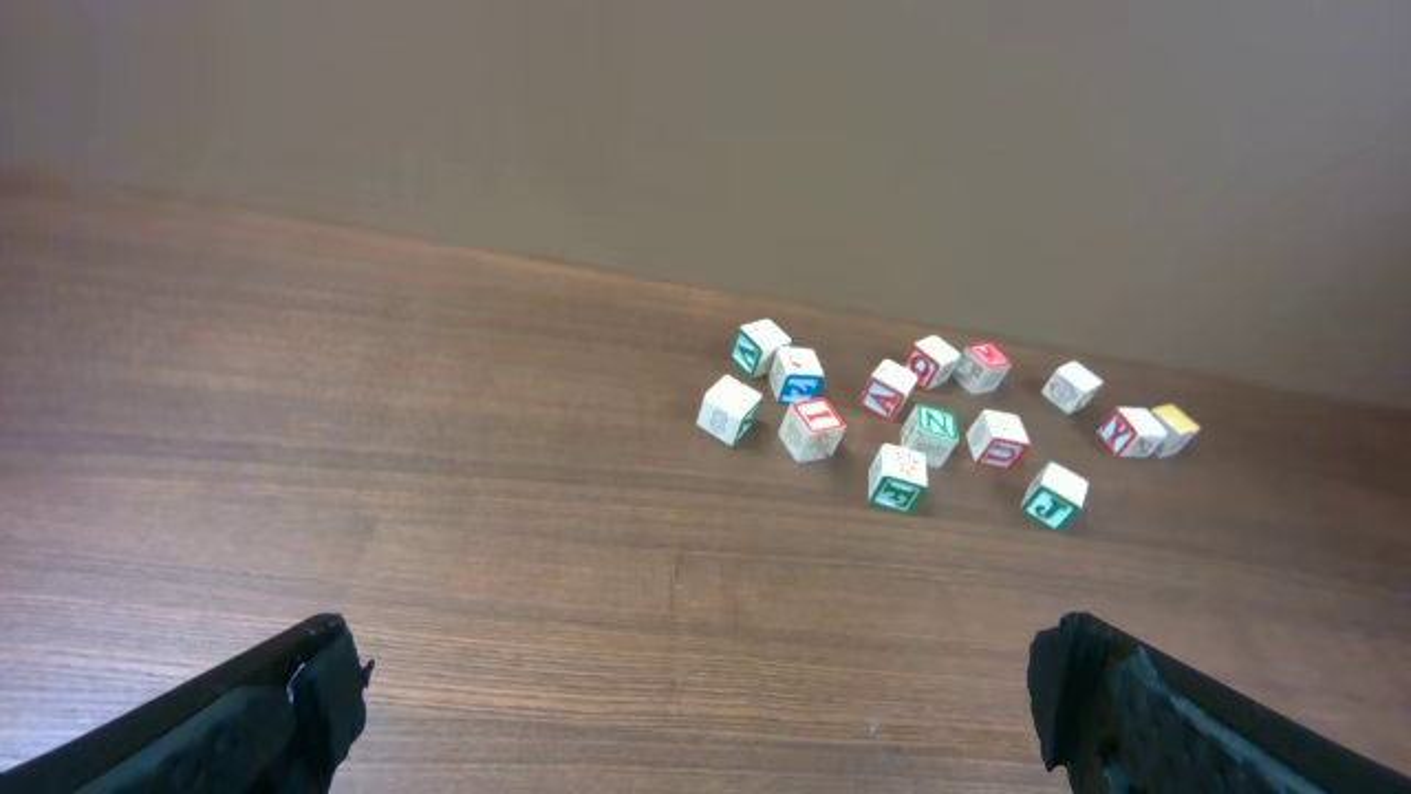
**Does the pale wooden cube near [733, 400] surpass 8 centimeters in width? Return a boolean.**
False

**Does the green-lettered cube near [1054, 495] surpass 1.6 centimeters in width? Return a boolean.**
True

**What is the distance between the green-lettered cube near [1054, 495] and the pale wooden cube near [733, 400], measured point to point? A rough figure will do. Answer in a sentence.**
Measured in 3D, the distance from the green-lettered cube near [1054, 495] to the pale wooden cube near [733, 400] is 23 centimeters.

